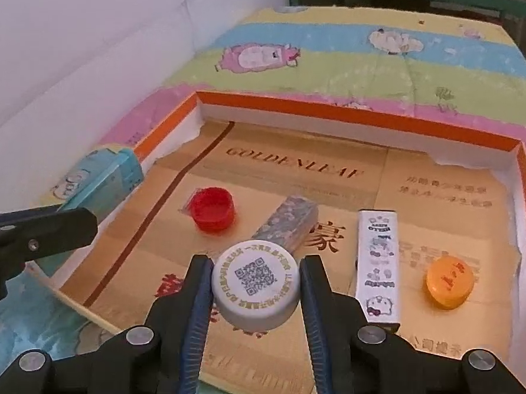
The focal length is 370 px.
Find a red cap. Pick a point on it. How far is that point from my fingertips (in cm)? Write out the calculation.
Where the fingertips would meet: at (261, 271), depth: about 12.9 cm
Red cap: at (214, 208), depth: about 24.6 cm
Ahead = object depth - fingertip depth = 24.6 - 12.9 = 11.7 cm
Right of the fingertips: about -3.2 cm
Down from the fingertips: about -1.1 cm
Distance = sqrt(ahead^2 + right^2 + down^2) = sqrt(11.7^2 + (-3.2)^2 + (-1.1)^2) = 12.2 cm
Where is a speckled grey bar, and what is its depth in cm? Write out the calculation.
Pixel: (285, 220)
Edges: (273, 212), (304, 240)
Span in pixels = sqrt((304 - 273)^2 + (240 - 212)^2) = 42 px
Real span: about 2.6 cm
Depth = focal length * real span / span in pixels = 370 * 2.6 / 42 = 22.9 cm
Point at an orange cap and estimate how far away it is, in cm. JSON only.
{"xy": [449, 283], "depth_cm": 17.8}
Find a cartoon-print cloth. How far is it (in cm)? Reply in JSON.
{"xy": [413, 51], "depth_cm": 45.5}
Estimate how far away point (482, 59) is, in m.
0.42
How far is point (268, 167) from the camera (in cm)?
29.0
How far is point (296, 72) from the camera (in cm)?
42.8
